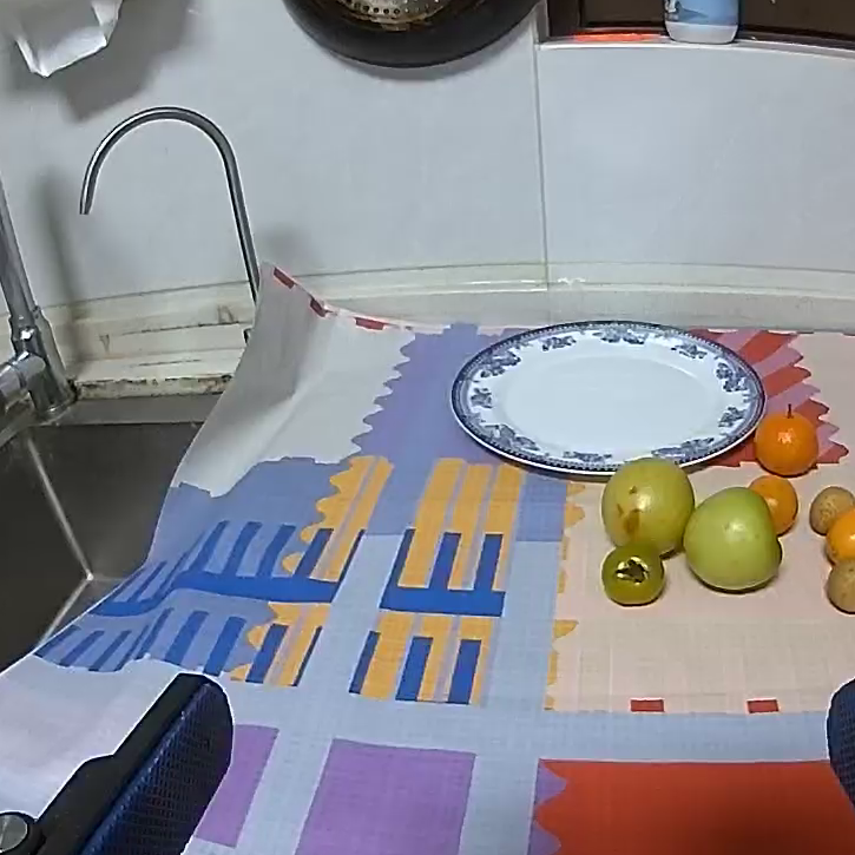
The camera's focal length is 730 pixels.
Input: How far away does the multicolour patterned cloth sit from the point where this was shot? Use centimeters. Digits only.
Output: 25.8
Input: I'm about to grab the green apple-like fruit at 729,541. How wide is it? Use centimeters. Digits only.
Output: 4.8
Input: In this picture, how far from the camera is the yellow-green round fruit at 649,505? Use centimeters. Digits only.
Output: 34.9
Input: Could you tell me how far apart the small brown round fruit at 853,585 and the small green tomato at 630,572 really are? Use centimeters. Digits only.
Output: 10.9
